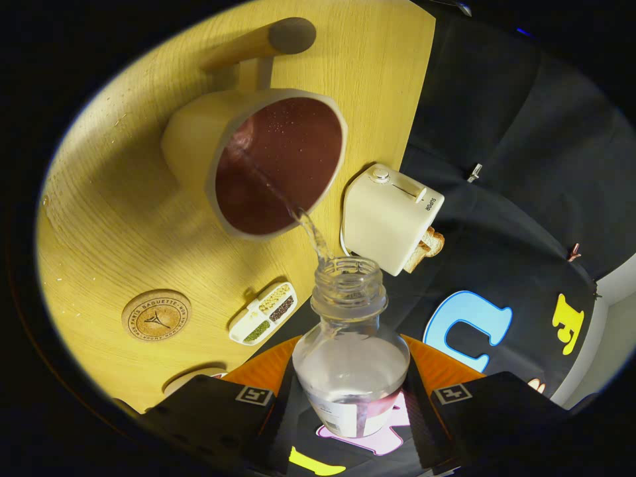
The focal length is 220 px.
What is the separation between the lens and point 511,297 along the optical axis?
51.8cm

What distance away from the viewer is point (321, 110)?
0.076 m

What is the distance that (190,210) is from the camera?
0.164 metres

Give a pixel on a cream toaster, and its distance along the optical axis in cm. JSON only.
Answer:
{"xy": [389, 215], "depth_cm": 32.7}

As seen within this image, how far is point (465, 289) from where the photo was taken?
0.561 metres

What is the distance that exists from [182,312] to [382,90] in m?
0.453

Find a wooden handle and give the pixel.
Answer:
[257, 43]

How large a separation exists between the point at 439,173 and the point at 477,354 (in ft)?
2.865

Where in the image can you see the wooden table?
(111,218)

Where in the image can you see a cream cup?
(257, 159)

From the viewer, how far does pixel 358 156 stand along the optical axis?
1.163ft

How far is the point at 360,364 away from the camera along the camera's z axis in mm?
85

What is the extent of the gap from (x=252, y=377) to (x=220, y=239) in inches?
6.76

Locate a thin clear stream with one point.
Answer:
(297, 212)

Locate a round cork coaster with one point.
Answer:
(157, 315)

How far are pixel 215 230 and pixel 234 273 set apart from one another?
0.094 meters

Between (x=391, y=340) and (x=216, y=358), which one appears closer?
(x=391, y=340)

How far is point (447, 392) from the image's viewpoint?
2.05 inches

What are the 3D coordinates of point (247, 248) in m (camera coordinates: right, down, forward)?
(-0.091, 0.013, 0.269)

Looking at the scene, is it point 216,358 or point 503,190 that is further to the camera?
point 503,190

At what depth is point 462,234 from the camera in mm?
679

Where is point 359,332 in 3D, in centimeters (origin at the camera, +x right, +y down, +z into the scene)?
(1.8, 5.1, 9.3)
